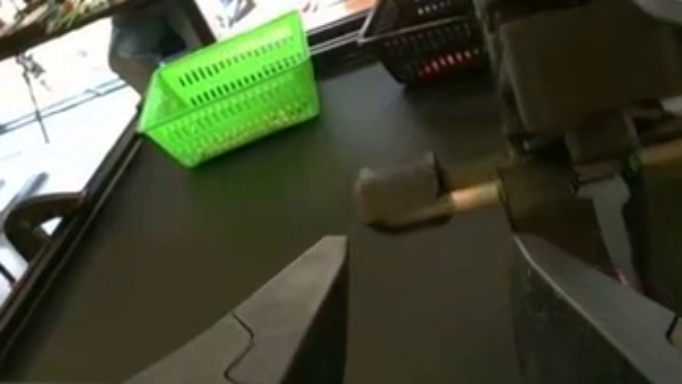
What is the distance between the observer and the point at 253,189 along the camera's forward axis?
1.566 ft

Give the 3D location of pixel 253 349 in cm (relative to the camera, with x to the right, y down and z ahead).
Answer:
(-0.9, 1.7, 6.8)

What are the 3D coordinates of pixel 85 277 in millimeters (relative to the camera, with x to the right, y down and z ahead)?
(-188, 62, 472)

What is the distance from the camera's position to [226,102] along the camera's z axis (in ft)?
1.676

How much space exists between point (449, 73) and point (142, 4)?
1.596 metres

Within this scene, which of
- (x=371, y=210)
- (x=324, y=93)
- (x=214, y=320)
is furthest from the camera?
(x=324, y=93)

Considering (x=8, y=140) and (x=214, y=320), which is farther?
(x=8, y=140)

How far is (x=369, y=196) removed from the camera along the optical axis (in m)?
0.234

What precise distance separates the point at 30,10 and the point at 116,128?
1.112 m

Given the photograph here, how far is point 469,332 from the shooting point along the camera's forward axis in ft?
0.968

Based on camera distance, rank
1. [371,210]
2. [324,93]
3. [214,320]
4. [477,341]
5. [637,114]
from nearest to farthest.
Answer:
1. [637,114]
2. [371,210]
3. [477,341]
4. [214,320]
5. [324,93]

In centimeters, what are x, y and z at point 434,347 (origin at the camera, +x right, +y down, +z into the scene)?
(4.3, 7.2, 29.6)

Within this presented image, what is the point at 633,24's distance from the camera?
0.164 metres

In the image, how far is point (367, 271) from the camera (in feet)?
1.167

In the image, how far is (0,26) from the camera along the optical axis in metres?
2.050

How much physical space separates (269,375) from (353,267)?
0.299 m

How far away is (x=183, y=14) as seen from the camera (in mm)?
2013

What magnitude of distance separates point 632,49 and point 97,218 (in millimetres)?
473

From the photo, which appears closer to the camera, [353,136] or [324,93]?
[353,136]

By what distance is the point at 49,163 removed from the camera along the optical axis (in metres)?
3.059

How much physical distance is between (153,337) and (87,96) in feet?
11.038

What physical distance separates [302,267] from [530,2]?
0.133 metres

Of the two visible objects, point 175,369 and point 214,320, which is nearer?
point 175,369
